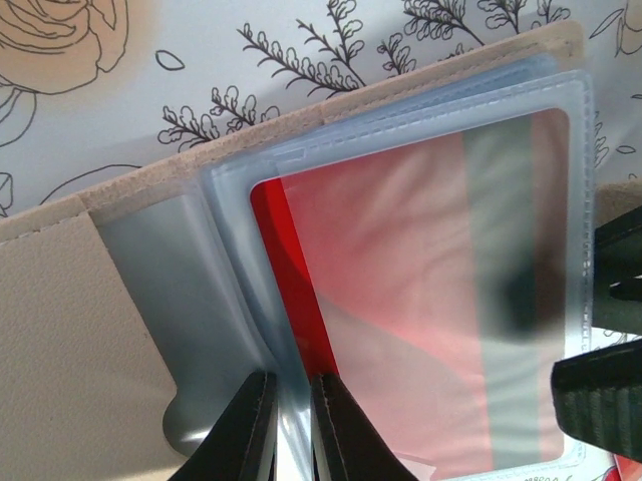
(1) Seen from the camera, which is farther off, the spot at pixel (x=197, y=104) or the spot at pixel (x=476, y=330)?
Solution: The spot at pixel (x=476, y=330).
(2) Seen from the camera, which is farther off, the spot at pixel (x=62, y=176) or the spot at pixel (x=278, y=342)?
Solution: The spot at pixel (x=278, y=342).
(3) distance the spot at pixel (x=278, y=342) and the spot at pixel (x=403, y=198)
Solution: Approximately 0.038 m.
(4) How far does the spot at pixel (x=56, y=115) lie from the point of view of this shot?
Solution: Approximately 0.065 m.
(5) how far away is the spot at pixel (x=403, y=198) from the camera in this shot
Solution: Approximately 0.082 m.
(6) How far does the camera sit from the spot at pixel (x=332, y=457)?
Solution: Approximately 0.062 m.
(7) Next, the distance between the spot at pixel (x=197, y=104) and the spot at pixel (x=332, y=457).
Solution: Approximately 0.060 m.
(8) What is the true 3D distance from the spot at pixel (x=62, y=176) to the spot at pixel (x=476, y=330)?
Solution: Approximately 0.086 m.
